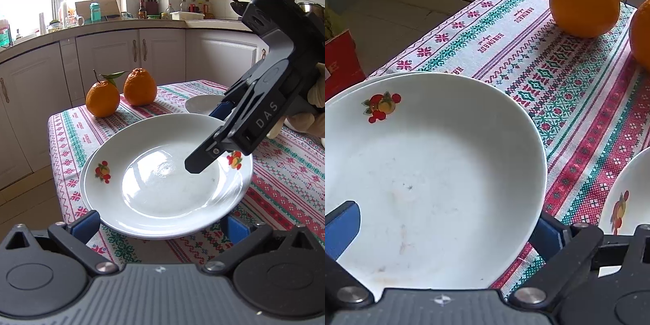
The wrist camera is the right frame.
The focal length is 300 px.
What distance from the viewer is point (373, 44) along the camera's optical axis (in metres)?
1.179

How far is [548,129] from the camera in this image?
0.798 feet

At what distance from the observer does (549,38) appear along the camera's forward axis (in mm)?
307

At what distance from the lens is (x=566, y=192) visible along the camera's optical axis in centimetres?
21.6

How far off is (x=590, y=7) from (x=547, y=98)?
4.39 inches

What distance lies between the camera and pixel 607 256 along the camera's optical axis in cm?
9.2

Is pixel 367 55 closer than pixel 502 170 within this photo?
No

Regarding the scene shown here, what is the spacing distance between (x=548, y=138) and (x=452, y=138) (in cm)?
8.3

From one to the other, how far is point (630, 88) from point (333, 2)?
62.05 inches

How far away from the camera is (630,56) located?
0.298m

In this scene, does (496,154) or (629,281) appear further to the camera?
(496,154)

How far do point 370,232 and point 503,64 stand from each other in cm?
19.7

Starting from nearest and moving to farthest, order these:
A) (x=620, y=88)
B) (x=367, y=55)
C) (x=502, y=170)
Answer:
1. (x=502, y=170)
2. (x=620, y=88)
3. (x=367, y=55)

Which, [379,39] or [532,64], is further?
[379,39]

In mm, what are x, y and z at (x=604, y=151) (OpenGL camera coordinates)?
(96, 7, -234)

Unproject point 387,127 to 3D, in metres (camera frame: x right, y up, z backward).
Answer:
(-0.073, 0.026, -0.210)

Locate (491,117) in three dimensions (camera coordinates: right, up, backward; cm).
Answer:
(0.3, 2.8, -19.0)

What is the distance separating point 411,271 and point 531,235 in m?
0.067

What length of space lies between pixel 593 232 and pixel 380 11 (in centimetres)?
155.4

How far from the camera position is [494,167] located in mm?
180

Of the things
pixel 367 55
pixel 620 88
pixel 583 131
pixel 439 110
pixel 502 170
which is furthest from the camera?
pixel 367 55

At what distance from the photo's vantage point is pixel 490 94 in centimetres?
19.2

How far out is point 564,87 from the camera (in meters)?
0.269
